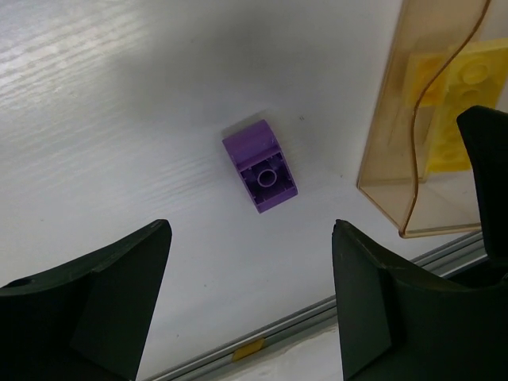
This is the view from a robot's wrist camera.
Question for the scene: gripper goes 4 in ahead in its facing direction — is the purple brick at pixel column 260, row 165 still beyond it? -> Nope.
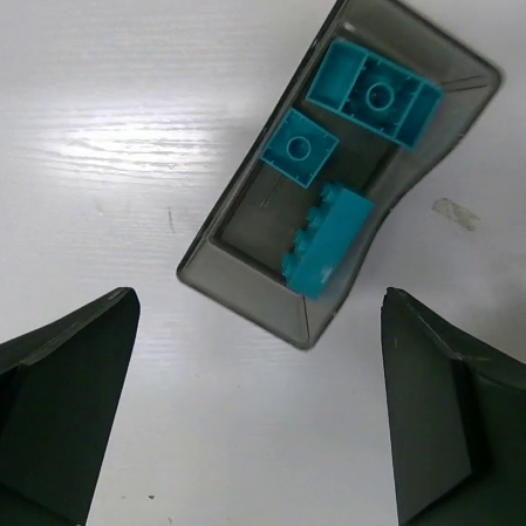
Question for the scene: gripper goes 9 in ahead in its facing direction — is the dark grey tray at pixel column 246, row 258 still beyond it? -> Nope.
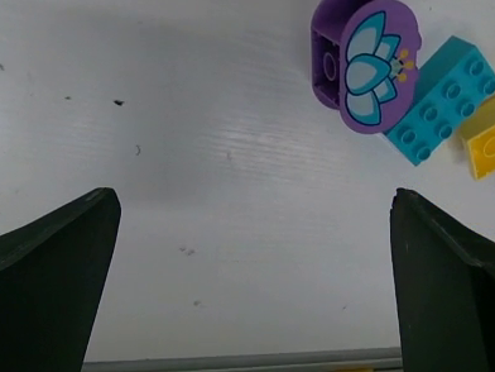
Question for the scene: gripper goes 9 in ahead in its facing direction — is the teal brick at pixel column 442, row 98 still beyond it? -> Nope.
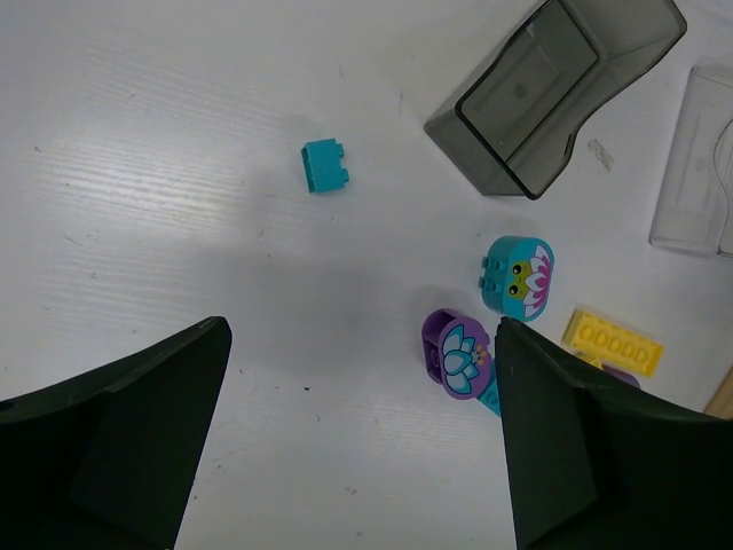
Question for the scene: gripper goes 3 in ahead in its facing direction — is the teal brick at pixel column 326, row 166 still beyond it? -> Yep.
